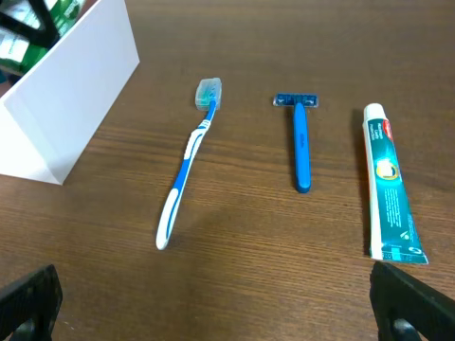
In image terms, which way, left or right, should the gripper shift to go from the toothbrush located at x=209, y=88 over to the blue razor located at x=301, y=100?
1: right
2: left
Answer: 1
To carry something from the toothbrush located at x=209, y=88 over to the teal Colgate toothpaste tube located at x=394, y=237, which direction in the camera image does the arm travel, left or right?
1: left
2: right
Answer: 2
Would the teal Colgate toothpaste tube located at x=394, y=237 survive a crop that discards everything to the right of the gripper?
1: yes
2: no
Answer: 2
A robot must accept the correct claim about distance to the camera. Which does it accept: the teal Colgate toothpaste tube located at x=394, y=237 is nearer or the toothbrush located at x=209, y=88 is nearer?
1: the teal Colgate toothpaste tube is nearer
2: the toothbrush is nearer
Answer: 1
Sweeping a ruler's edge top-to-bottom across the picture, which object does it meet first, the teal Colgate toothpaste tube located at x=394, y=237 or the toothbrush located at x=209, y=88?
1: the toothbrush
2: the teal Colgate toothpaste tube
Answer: 1
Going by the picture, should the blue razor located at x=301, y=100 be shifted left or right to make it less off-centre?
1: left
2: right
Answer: 1
